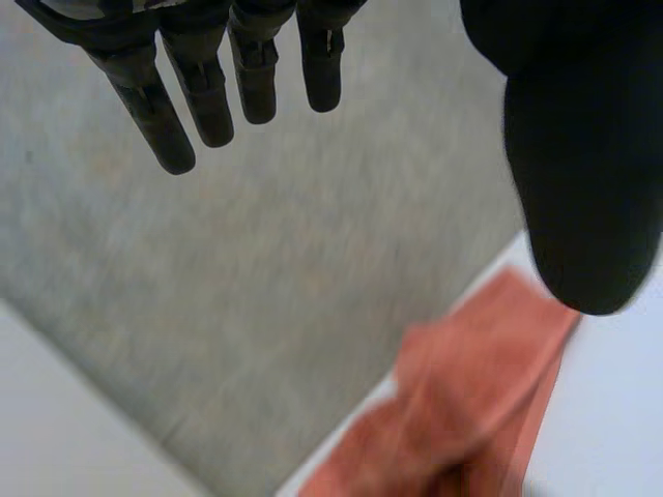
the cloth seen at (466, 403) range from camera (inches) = 10
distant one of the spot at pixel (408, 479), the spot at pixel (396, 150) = spot at pixel (396, 150)
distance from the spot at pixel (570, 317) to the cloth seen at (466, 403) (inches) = 4
